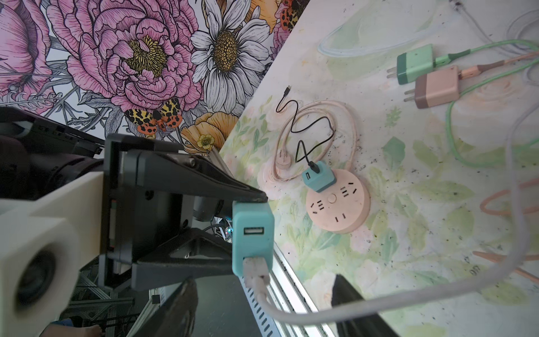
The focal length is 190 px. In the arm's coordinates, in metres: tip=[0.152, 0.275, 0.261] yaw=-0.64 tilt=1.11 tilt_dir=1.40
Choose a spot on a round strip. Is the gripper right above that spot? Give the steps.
Round strip: at (338, 204)
Going straight down, the gripper lands at: (263, 286)
Error right in the picture ≈ -0.034 m, after correcting for the viewing angle (in raw pixels, the point is right of the landing spot)
Error up in the picture ≈ 0.103 m
Picture right, in the arm's axes = (cos(yaw), sin(yaw)) = (cos(-0.64), sin(-0.64)) = (0.802, -0.597)
Picture up, in the arm's axes = (-sin(yaw), cos(yaw)) = (0.597, 0.802)
Move = error right · picture right + error up · picture up = -0.034 · (0.802, -0.597) + 0.103 · (0.597, 0.802) = (0.034, 0.103) m
Goal = tip + move = (0.152, 0.275) + (0.034, 0.103) = (0.186, 0.378) m
Length of the move = √(0.034² + 0.103²) = 0.108 m
Lined up (within 0.02 m)? 0.108 ≥ 0.02, so no
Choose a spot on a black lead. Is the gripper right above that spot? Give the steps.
Black lead: at (296, 132)
Going straight down, the gripper lands at: (263, 286)
Error right in the picture ≈ -0.109 m, after correcting for the viewing angle (in raw pixels, the point is right of the landing spot)
Error up in the picture ≈ 0.294 m
Picture right, in the arm's axes = (cos(yaw), sin(yaw)) = (cos(-0.64), sin(-0.64)) = (0.802, -0.597)
Picture up, in the arm's axes = (-sin(yaw), cos(yaw)) = (0.597, 0.802)
Move = error right · picture right + error up · picture up = -0.109 · (0.802, -0.597) + 0.294 · (0.597, 0.802) = (0.088, 0.301) m
Goal = tip + move = (0.152, 0.275) + (0.088, 0.301) = (0.240, 0.576) m
Length of the move = √(0.088² + 0.301²) = 0.314 m
Lined up (within 0.02 m)? 0.314 ≥ 0.02, so no
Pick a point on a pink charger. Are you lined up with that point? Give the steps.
Pink charger: at (437, 87)
Going straight down, the gripper lands at: (263, 286)
Error right in the picture ≈ 0.130 m
Error up in the picture ≈ 0.224 m
Picture right, in the arm's axes = (cos(yaw), sin(yaw)) = (cos(-0.64), sin(-0.64)) = (0.802, -0.597)
Picture up, in the arm's axes = (-sin(yaw), cos(yaw)) = (0.597, 0.802)
Move = error right · picture right + error up · picture up = 0.130 · (0.802, -0.597) + 0.224 · (0.597, 0.802) = (0.238, 0.102) m
Goal = tip + move = (0.152, 0.275) + (0.238, 0.102) = (0.390, 0.377) m
Length of the move = √(0.238² + 0.102²) = 0.259 m
Lined up (within 0.02 m)? 0.259 ≥ 0.02, so no
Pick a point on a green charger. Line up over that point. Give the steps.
Green charger: at (414, 62)
Going straight down, the gripper lands at: (263, 286)
Error right in the picture ≈ 0.121 m
Error up in the picture ≈ 0.282 m
Picture right, in the arm's axes = (cos(yaw), sin(yaw)) = (cos(-0.64), sin(-0.64)) = (0.802, -0.597)
Picture up, in the arm's axes = (-sin(yaw), cos(yaw)) = (0.597, 0.802)
Move = error right · picture right + error up · picture up = 0.121 · (0.802, -0.597) + 0.282 · (0.597, 0.802) = (0.265, 0.154) m
Goal = tip + move = (0.152, 0.275) + (0.265, 0.154) = (0.417, 0.429) m
Length of the move = √(0.265² + 0.154²) = 0.306 m
Already lined up (within 0.02 m)? 0.306 ≥ 0.02, so no
